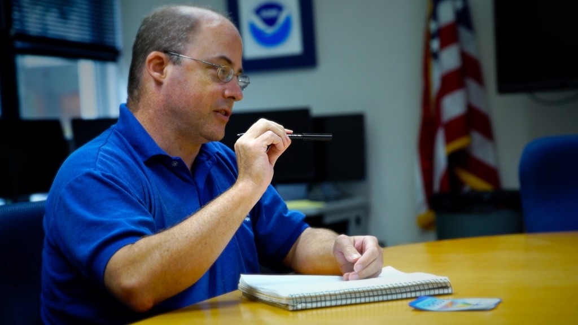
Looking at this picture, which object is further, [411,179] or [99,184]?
[411,179]

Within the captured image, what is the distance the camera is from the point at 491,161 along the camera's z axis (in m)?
3.68

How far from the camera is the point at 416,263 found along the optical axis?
1467 millimetres

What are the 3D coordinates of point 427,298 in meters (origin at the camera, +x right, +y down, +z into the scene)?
(0.24, 0.23, 1.09)

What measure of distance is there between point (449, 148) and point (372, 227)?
763 millimetres

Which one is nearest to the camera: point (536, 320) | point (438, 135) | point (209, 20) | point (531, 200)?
point (536, 320)

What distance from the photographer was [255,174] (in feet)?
4.19

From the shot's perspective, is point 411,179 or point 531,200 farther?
point 411,179

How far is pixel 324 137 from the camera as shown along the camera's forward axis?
139 cm

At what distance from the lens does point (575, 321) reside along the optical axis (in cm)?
94

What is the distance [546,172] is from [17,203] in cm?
180

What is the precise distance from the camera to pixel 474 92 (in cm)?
371

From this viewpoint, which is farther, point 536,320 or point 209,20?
point 209,20

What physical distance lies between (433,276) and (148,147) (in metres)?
0.67

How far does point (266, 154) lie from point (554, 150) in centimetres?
146

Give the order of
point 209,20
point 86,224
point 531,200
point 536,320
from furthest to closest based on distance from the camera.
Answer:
point 531,200, point 209,20, point 86,224, point 536,320

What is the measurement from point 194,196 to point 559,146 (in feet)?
4.94

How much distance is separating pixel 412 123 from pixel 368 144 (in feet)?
1.01

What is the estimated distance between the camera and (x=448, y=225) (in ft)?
11.3

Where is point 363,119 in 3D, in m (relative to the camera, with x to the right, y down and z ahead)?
(0.46, -0.27, 3.88)

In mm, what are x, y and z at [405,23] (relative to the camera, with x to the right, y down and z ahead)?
(720, -859, 3906)

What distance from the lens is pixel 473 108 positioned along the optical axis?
12.2 ft

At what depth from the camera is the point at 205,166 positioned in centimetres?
154
